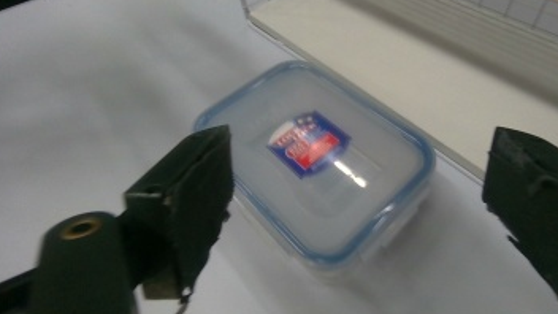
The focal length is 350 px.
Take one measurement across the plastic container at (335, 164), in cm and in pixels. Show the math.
Actual size ≈ 9.2 cm
Edge pixels: (254, 219), (369, 103)
Apparent size = √((369 − 254)² + (219 − 103)²) = 163 px
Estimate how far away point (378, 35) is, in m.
0.30
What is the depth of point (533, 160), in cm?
7.6
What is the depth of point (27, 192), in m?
0.24
